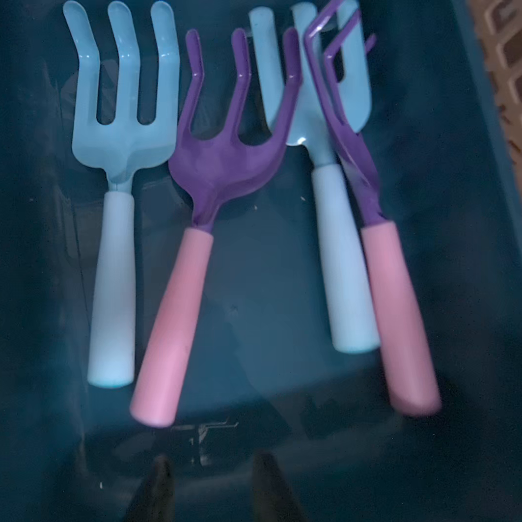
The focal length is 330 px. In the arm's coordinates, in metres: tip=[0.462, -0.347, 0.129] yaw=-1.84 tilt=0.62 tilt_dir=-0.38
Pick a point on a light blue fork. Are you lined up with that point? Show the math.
Light blue fork: at (123, 146)
Spot straight below the gripper: (205, 409)
Offset right in the picture ~ -0.047 m
Offset up in the picture ~ 0.137 m
Picture right, in the arm's axes = (cos(yaw), sin(yaw)) = (cos(-1.84), sin(-1.84)) = (-0.266, -0.964)
Picture up, in the arm's axes = (-sin(yaw), cos(yaw)) = (0.964, -0.266)
Move = offset right * picture right + offset up * picture up = -0.047 * (-0.266, -0.964) + 0.137 * (0.964, -0.266) = (0.145, 0.009) m
New position = tip + move = (0.462, -0.347) + (0.145, 0.009) = (0.607, -0.338) m
Length of the move = sqrt(0.145**2 + 0.009**2) = 0.145 m
Lined up (within 0.02 m)? 0.145 >= 0.02, so no
